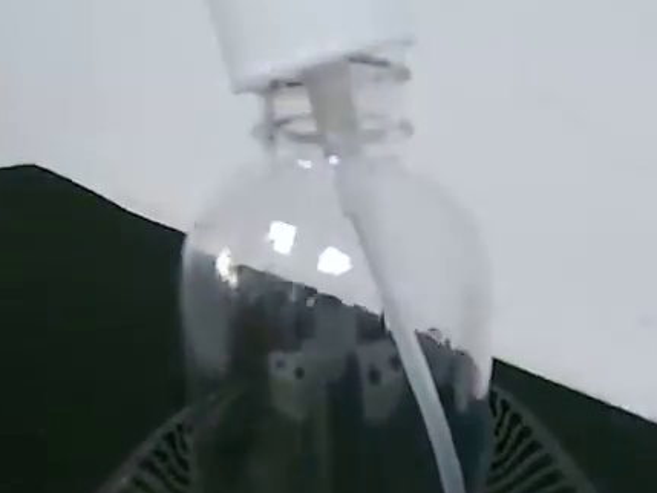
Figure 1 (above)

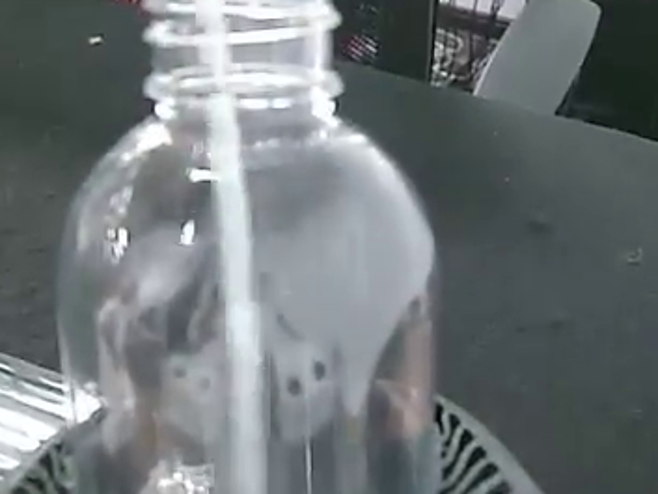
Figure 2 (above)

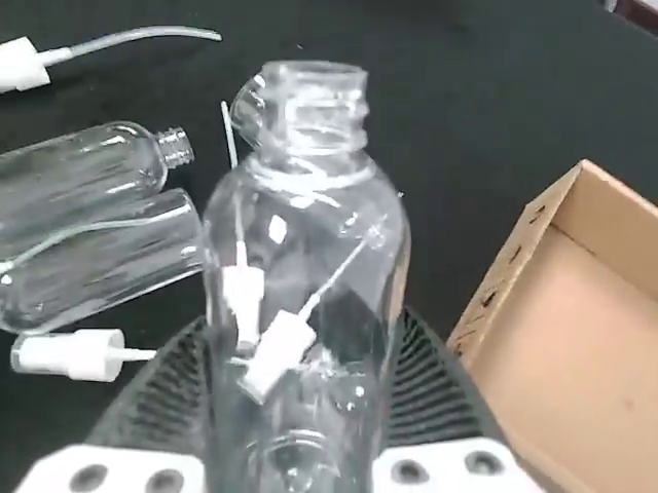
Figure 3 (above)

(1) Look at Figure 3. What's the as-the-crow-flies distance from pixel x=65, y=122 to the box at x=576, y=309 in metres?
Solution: 0.306 m
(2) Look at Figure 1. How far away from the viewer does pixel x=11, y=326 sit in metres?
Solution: 0.265 m
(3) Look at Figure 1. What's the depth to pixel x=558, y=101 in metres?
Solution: 0.261 m
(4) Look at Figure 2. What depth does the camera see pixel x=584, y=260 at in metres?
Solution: 0.350 m
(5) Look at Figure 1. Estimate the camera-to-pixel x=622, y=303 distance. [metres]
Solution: 0.258 m
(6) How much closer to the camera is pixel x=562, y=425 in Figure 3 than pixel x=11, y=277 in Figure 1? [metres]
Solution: 0.055 m
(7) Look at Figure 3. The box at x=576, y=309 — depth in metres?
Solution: 0.267 m
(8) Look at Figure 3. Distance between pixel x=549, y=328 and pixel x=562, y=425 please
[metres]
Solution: 0.051 m
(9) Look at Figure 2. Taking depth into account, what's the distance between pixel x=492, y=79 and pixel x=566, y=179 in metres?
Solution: 0.310 m
